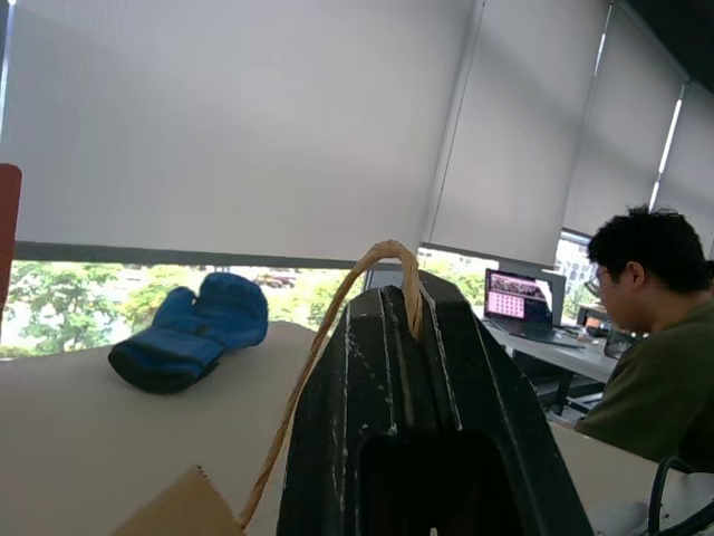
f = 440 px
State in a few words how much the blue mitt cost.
Can't tell from the photo.
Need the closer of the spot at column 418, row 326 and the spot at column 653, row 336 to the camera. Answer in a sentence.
The spot at column 418, row 326 is the nearer one.
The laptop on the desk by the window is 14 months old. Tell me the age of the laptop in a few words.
14 months old
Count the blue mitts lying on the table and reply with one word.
One
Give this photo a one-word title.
Workspace
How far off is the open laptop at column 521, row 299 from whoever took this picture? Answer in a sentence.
Its depth is about 169.6cm.
